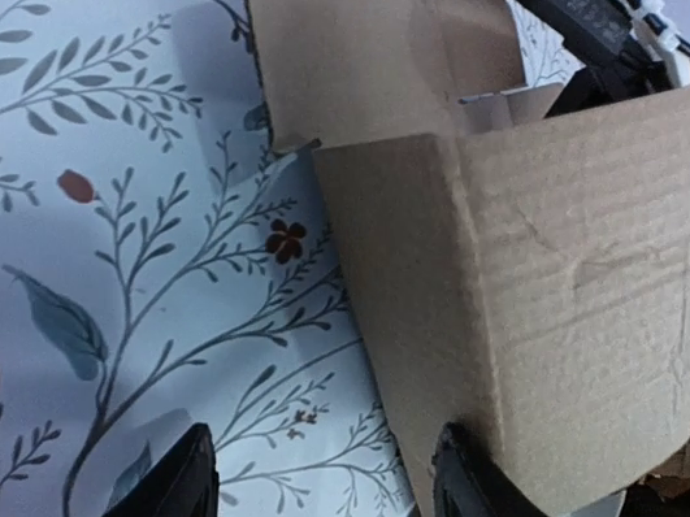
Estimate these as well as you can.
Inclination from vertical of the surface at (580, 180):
52 degrees
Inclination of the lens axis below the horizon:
46 degrees
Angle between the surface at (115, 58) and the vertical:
90 degrees
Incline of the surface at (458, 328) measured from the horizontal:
64 degrees
